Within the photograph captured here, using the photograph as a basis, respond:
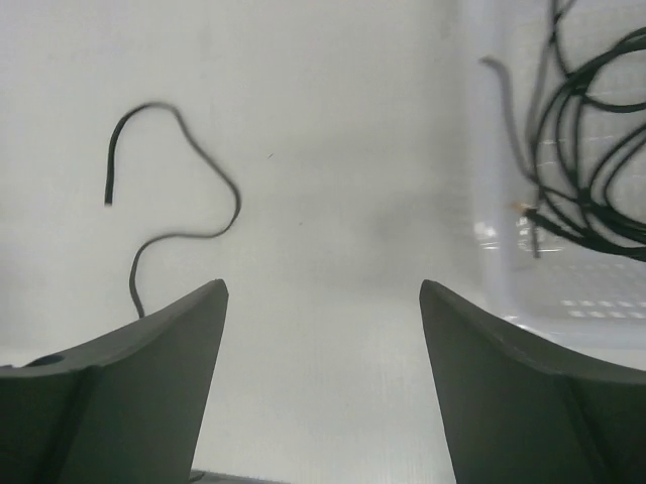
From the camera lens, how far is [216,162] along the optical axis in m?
0.39

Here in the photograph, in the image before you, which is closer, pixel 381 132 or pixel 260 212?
pixel 381 132

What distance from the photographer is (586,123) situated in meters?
0.30

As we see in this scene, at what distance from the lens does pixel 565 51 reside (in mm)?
301

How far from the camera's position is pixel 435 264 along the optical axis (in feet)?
1.15

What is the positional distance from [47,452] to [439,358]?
103 mm

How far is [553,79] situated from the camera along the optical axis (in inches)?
12.03

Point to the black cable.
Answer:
(192,234)

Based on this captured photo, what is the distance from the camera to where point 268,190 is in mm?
380

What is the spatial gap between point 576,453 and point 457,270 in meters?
0.30

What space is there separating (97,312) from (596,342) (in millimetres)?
495

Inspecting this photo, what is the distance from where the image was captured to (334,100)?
362mm

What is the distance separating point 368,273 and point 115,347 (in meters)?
0.29

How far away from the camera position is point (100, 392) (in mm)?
67

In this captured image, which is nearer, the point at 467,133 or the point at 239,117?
the point at 467,133

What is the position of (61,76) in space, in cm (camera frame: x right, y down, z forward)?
(-28.8, -17.8, 42.7)

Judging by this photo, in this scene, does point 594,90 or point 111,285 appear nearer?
point 594,90

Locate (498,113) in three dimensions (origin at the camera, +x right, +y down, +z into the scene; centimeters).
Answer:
(14.8, -10.7, 33.1)
